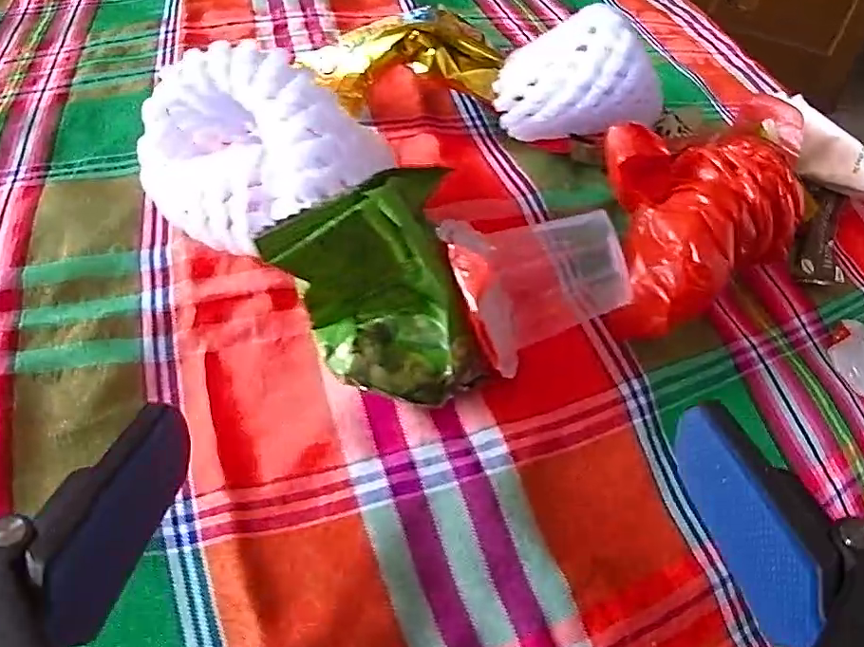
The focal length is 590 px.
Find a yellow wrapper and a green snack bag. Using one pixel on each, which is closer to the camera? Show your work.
Yellow wrapper: at (431, 40), depth ≈ 21.0 cm
Green snack bag: at (368, 263), depth ≈ 14.7 cm
Compare the depths: 14.7 < 21.0
Closer to the camera: green snack bag
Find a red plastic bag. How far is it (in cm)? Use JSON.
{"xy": [716, 207], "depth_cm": 16.5}
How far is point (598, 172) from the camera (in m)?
0.241
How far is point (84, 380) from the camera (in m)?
0.141
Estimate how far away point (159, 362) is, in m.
0.151
